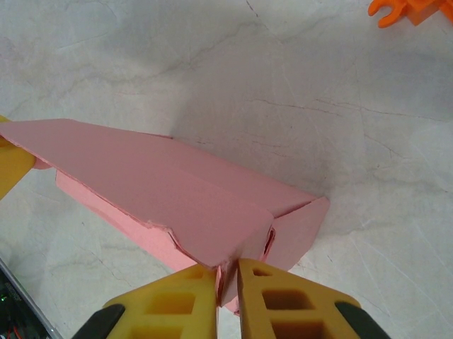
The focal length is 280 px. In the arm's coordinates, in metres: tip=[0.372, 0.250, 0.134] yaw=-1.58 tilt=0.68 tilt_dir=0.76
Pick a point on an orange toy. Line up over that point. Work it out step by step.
Orange toy: at (423, 10)
Spot straight below the gripper: (227, 275)
Error right in the picture ~ 0.066 m
Error up in the picture ~ 0.119 m
Picture right, in the arm's axes = (cos(yaw), sin(yaw)) = (cos(-1.58), sin(-1.58)) = (-0.009, -1.000)
Picture up, in the arm's axes = (-sin(yaw), cos(yaw)) = (1.000, -0.009)
Move = error right * picture right + error up * picture up = 0.066 * (-0.009, -1.000) + 0.119 * (1.000, -0.009) = (0.118, -0.067) m
Target = tip + move = (0.372, 0.250) + (0.118, -0.067) = (0.490, 0.183) m
Length of the move = sqrt(0.118**2 + (-0.067)**2) = 0.136 m
Lined up to begin with (within 0.02 m)? 0.136 >= 0.02, so no
